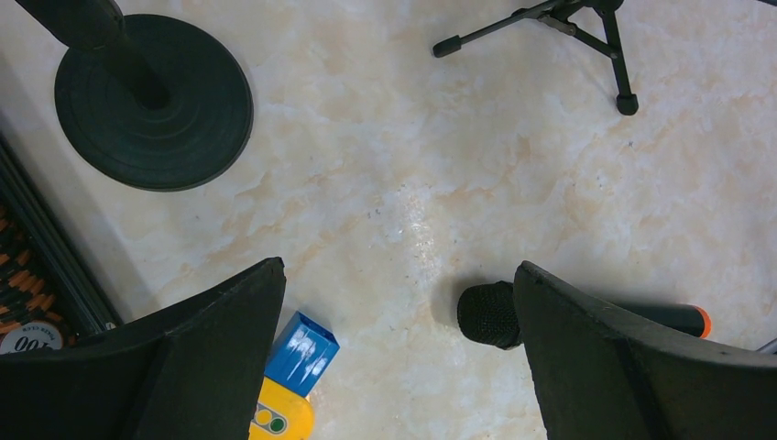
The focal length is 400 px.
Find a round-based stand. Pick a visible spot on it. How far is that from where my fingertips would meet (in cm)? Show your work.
Where the fingertips would meet: pixel (394, 271), depth ~ 14.9 cm
Round-based stand: pixel (166, 148), depth ~ 24.0 cm
Ahead = object depth - fingertip depth = 24.0 - 14.9 = 9.1 cm
Right of the fingertips ~ -13.9 cm
Down from the fingertips ~ -6.3 cm
Straight-line distance = sqrt(ahead**2 + right**2 + down**2) = sqrt(9.1**2 + (-13.9)**2 + (-6.3)**2) = 17.8 cm
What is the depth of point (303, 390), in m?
0.25
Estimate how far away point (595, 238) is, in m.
0.35
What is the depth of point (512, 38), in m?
0.33
